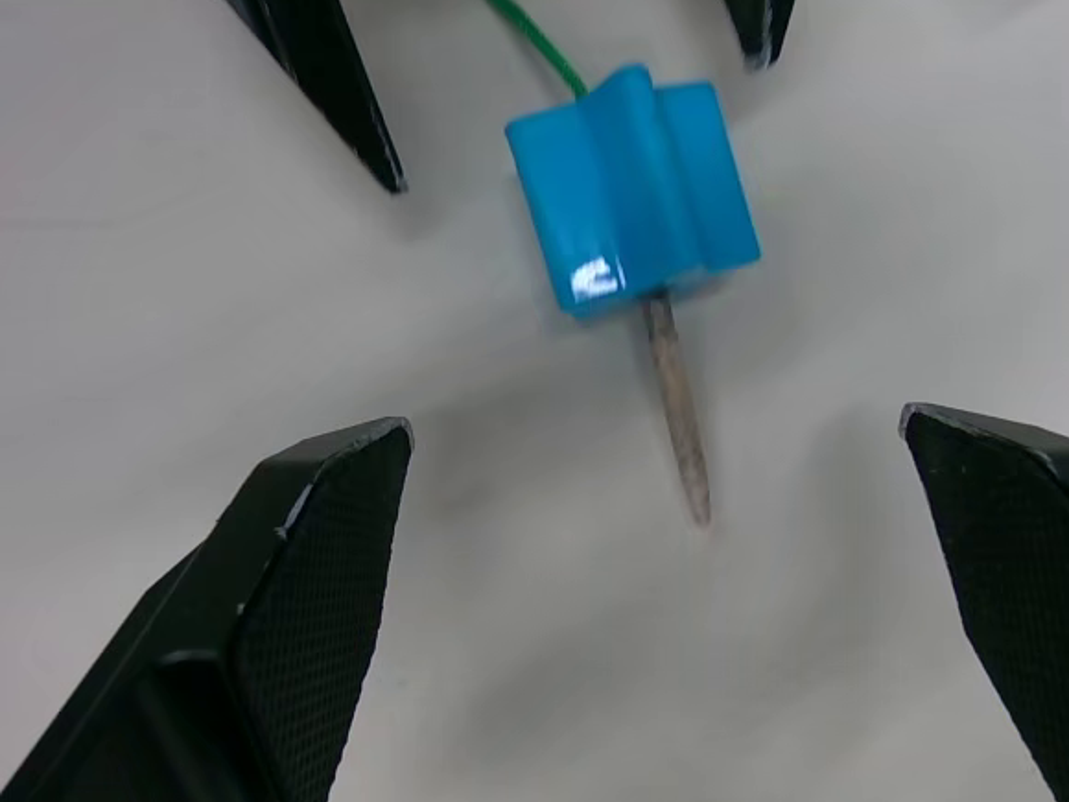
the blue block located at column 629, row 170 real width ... 3.2 centimeters.
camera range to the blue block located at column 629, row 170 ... 10.6 centimeters.
